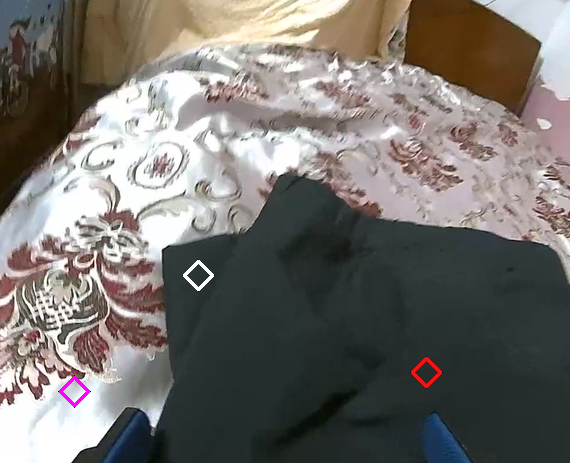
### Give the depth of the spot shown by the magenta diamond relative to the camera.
15cm

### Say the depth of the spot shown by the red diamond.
15cm

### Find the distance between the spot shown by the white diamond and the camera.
22cm

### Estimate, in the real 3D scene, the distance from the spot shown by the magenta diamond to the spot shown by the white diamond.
10cm

